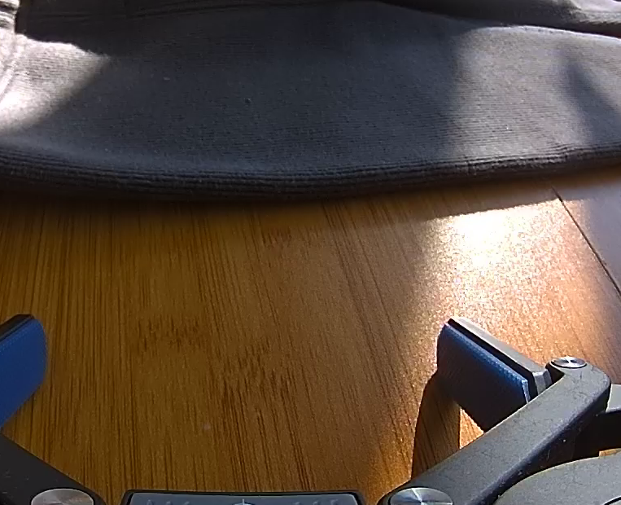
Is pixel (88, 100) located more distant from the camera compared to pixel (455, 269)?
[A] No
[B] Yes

[B] Yes

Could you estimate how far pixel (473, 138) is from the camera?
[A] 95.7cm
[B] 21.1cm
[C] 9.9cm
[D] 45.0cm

[B] 21.1cm

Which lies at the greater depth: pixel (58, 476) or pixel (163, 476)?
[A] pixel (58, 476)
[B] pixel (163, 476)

[B] pixel (163, 476)

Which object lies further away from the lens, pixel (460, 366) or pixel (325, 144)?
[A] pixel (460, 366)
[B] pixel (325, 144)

[B] pixel (325, 144)

